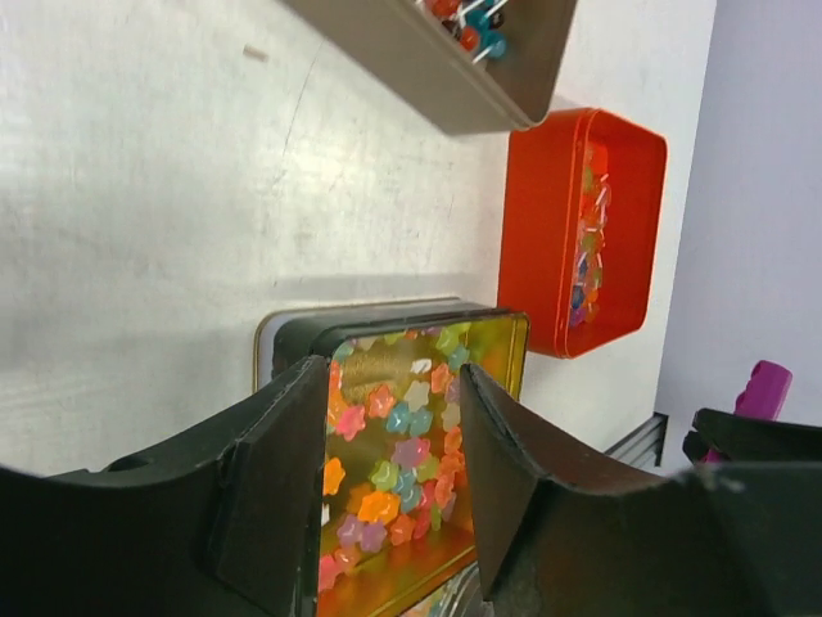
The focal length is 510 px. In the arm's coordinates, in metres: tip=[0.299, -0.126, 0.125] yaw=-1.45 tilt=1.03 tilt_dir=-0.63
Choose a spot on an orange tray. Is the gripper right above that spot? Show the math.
Orange tray: pixel (546, 154)
Spot straight below the gripper: (206, 314)
Error right in the image ~ 0.242 m
Error up in the image ~ 0.084 m
Image right, in the arm's axes = (cos(yaw), sin(yaw)) = (cos(-1.45), sin(-1.45)) = (0.121, -0.993)
Image up, in the arm's axes = (-sin(yaw), cos(yaw)) = (0.993, 0.121)
Move = error right * image right + error up * image up = 0.242 * (0.121, -0.993) + 0.084 * (0.993, 0.121) = (0.113, -0.230) m
Target = tip + move = (0.299, -0.126) + (0.113, -0.230) = (0.412, -0.356) m
Distance to move = sqrt(0.113**2 + (-0.230)**2) = 0.256 m
Lined up (within 0.02 m)? 0.256 >= 0.02, so no
